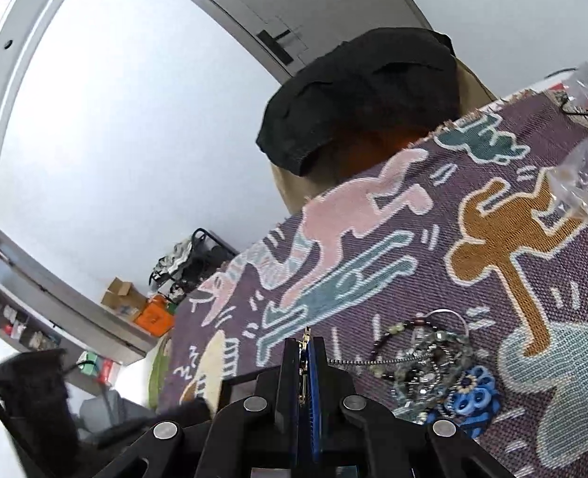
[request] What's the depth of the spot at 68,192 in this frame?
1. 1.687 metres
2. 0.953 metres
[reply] 1. 1.687 metres
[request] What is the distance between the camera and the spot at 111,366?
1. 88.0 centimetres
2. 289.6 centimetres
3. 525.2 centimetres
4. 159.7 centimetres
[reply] 2. 289.6 centimetres
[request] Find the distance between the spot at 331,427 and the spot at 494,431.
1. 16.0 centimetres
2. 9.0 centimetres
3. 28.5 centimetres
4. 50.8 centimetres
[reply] 1. 16.0 centimetres
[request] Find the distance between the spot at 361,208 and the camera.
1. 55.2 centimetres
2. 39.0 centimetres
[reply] 2. 39.0 centimetres
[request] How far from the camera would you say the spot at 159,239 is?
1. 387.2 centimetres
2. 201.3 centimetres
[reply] 2. 201.3 centimetres
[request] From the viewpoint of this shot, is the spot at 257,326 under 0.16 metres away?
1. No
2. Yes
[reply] 1. No
